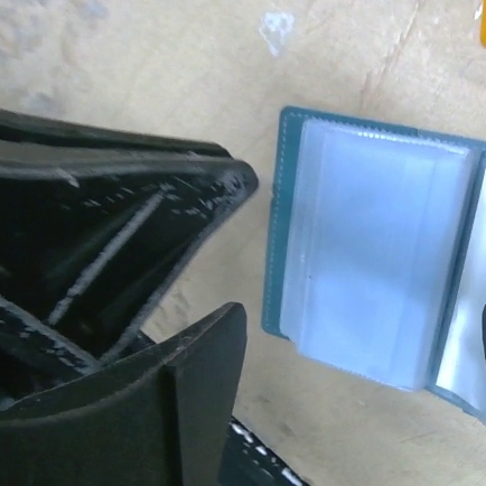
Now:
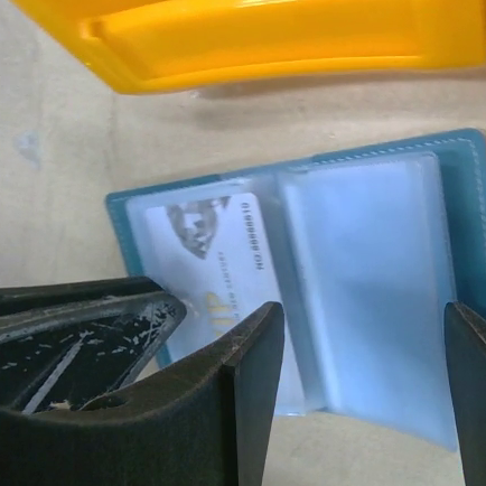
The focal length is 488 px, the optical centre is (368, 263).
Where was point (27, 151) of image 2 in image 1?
[272, 33]
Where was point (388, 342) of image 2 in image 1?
out of view
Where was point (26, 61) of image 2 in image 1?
out of view
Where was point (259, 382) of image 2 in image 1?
on the gripper
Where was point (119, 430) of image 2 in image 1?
on the gripper
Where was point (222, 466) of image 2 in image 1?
on the gripper
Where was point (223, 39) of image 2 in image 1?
out of view
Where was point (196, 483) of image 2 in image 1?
on the gripper
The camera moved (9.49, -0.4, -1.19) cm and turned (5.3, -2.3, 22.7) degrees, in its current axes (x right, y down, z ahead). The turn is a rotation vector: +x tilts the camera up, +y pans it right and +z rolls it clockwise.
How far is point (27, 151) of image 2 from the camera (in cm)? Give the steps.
In image 1: (272, 33)
Lens distortion: too large to triangulate
Depth ≈ 22.0 cm
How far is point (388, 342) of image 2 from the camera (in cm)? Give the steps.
In image 1: out of view, so can't triangulate
Depth ≈ 17.0 cm
